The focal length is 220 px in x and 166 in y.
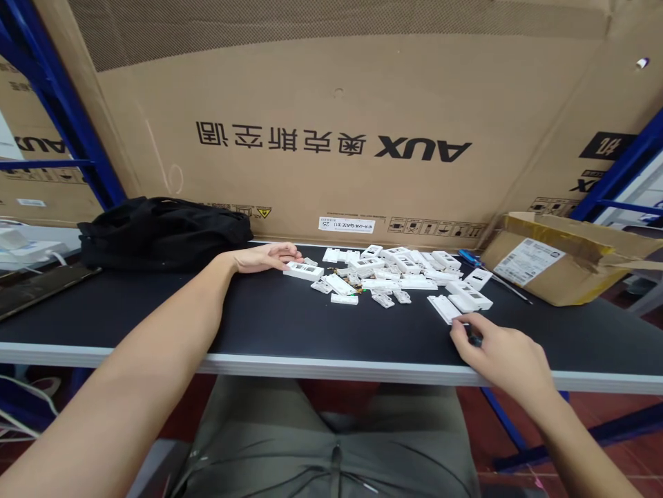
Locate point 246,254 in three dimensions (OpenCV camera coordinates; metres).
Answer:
(-0.159, 0.013, 0.409)

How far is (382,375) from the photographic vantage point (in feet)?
0.899

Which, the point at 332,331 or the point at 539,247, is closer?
the point at 332,331

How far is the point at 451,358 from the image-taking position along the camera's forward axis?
29.0cm

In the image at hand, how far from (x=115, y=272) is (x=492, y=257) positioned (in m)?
0.822

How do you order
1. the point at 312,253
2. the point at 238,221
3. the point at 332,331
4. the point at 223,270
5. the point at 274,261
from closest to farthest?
the point at 332,331
the point at 223,270
the point at 274,261
the point at 238,221
the point at 312,253

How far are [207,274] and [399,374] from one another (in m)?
0.326

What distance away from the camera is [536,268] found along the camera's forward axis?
1.488 feet

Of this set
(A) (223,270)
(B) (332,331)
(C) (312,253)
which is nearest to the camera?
(B) (332,331)

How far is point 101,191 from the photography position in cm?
49.2

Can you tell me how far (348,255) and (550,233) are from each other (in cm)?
39.4

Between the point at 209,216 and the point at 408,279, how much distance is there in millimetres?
435

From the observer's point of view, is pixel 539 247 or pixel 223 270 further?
pixel 539 247

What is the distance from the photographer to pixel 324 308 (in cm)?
36.1

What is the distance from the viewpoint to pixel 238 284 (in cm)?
40.7

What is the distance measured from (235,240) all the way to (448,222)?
0.516 meters

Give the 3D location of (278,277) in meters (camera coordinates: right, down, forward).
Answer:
(-0.107, 0.076, 0.438)

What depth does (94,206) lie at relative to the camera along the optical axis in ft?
1.817

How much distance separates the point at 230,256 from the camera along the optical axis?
402 mm

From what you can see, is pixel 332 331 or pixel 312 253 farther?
pixel 312 253

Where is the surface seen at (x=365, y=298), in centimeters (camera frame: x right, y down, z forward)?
(6.0, 11.6, 39.1)

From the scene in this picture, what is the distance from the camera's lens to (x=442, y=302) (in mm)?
401

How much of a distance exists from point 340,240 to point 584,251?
0.473 m
